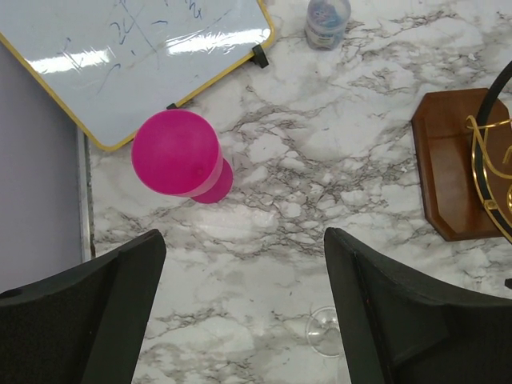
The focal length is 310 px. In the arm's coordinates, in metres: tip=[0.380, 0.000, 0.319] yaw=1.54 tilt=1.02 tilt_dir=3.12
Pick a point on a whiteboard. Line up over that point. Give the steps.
Whiteboard: pixel (114, 60)
Spot straight below the gripper: (254, 240)
Error right in the image ≈ -0.178 m
Error up in the image ≈ 0.229 m
Image right, in the arm's axes = (cos(yaw), sin(yaw)) = (cos(1.54), sin(1.54)) = (0.031, 1.000)
Image up, in the arm's axes = (-sin(yaw), cos(yaw)) = (-1.000, 0.031)
Move = error right · image right + error up · image up = -0.178 · (0.031, 1.000) + 0.229 · (-1.000, 0.031) = (-0.235, -0.171) m
New position = tip + move = (0.380, 0.000) + (-0.235, -0.171) = (0.145, -0.171) m
Distance to move = √((-0.235)² + (-0.171)²) = 0.291 m
Lined up to begin with (within 0.02 m)? 0.291 ≥ 0.02, so no
